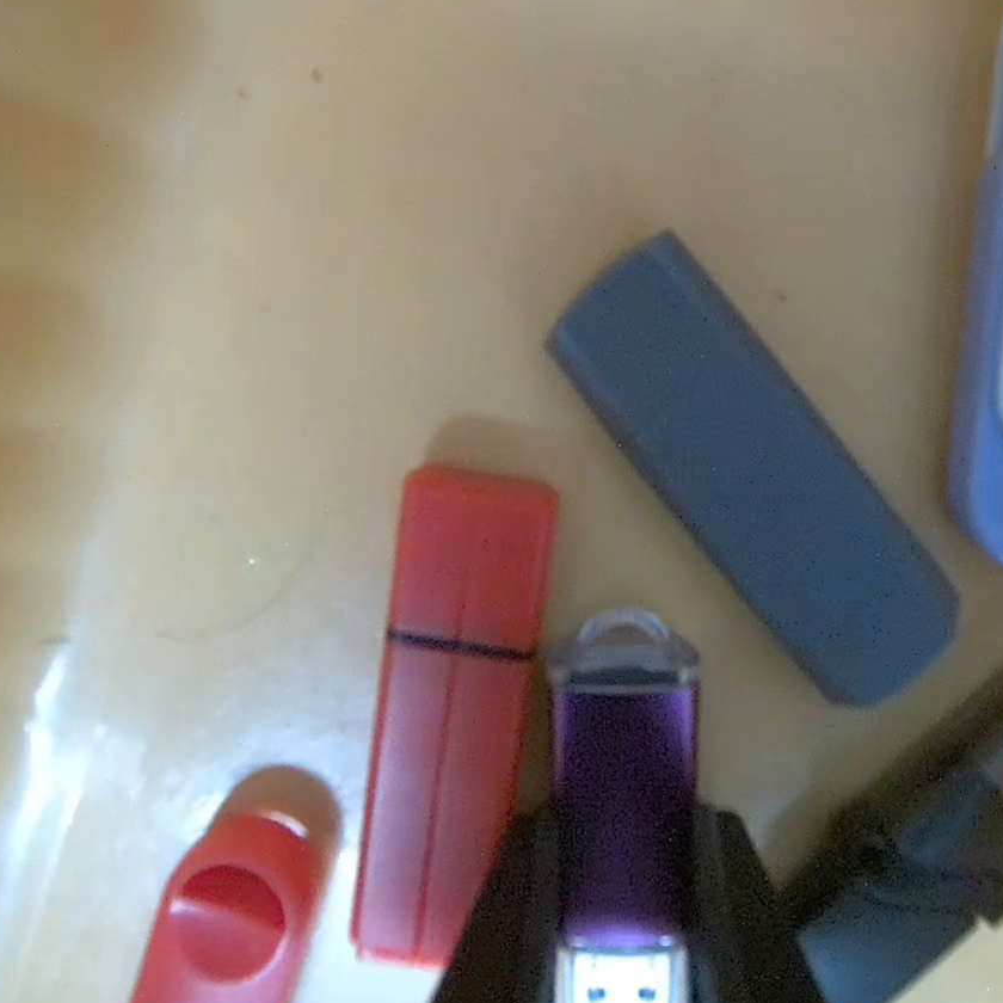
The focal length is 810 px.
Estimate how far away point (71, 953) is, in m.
0.10
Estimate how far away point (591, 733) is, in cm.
8.9
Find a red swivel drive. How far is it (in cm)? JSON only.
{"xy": [216, 983], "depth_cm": 9.3}
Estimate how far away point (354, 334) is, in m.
0.09
